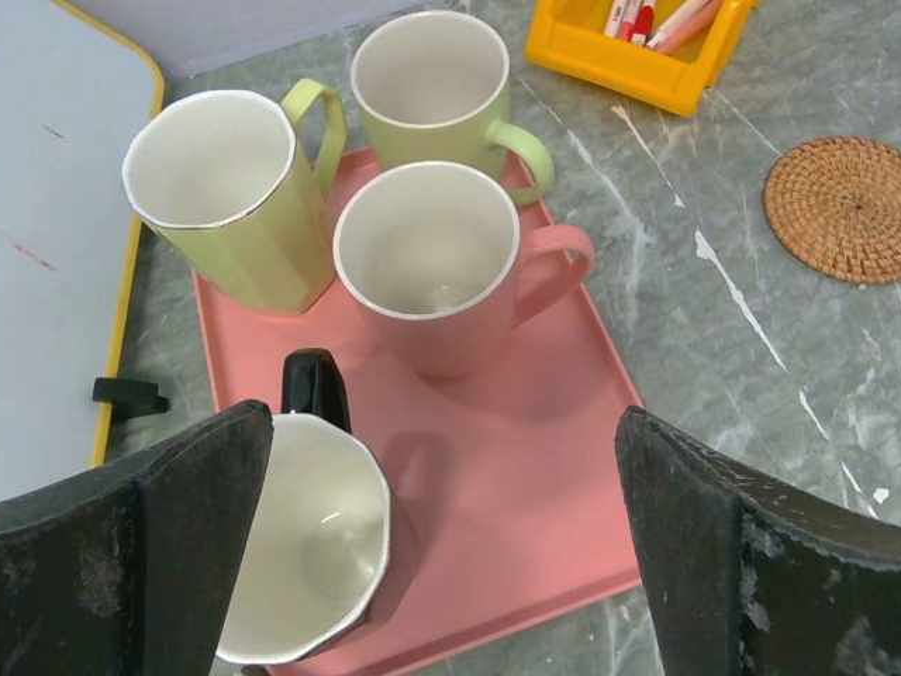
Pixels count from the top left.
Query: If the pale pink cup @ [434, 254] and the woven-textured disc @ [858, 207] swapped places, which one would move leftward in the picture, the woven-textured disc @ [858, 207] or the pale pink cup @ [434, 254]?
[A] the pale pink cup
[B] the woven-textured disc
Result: B
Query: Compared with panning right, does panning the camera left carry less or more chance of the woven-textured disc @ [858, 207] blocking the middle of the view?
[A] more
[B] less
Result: B
